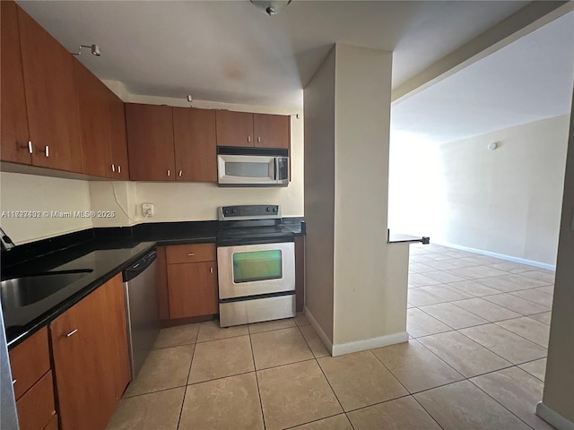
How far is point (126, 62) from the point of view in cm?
194

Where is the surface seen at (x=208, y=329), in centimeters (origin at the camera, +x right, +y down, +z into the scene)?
(-76, 111, 233)

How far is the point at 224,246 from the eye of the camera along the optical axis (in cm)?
229

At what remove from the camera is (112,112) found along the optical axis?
6.77 feet

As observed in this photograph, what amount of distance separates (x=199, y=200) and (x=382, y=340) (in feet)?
7.76

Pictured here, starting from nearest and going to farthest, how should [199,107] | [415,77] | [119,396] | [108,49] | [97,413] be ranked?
[97,413]
[119,396]
[108,49]
[415,77]
[199,107]

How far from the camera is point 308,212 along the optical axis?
2.44 meters

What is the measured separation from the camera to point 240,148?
102 inches

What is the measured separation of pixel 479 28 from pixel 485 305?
2.77 m

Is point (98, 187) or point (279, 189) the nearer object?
point (98, 187)

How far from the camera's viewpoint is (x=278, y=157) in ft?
8.67

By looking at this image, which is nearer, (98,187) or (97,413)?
(97,413)

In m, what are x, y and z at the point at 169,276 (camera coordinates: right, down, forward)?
(-1.10, 0.58, 2.25)

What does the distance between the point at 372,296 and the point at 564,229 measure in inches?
47.8

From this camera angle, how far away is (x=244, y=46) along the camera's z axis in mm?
1729

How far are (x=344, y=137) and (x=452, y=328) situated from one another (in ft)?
6.89

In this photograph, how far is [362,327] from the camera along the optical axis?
2.01 metres

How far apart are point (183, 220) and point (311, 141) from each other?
5.65ft

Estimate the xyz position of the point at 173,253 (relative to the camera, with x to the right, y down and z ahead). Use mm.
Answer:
(-1062, 365, 2240)

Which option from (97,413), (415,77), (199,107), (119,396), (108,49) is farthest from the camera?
(199,107)

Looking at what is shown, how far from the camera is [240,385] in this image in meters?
1.65

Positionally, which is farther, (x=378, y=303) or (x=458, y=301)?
(x=458, y=301)

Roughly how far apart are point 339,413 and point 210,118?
2.69 metres
